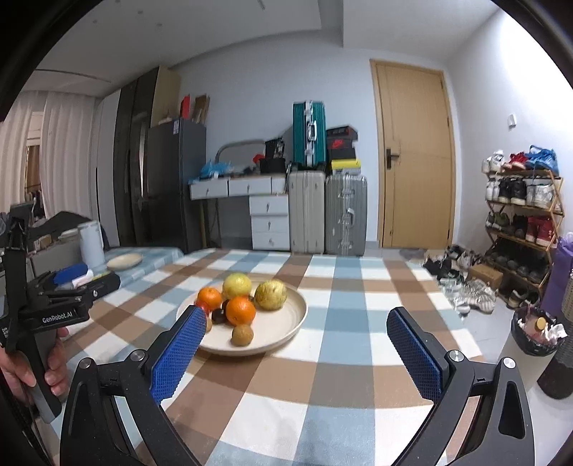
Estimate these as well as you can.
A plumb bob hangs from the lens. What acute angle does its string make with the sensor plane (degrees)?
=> 12°
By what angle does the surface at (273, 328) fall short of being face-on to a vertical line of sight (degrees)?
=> 2°
